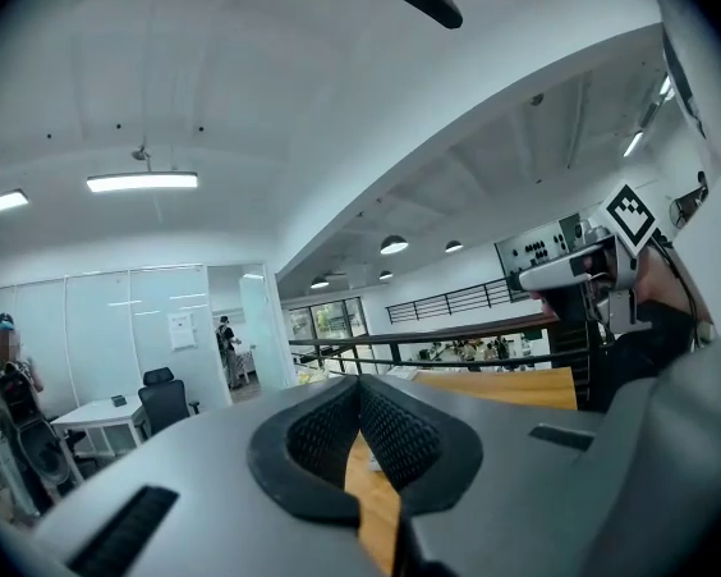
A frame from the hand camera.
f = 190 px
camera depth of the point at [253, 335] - 3.2 m
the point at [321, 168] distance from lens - 1.9 m
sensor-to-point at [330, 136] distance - 1.7 m
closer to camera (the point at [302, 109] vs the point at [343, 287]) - The point at [302, 109]
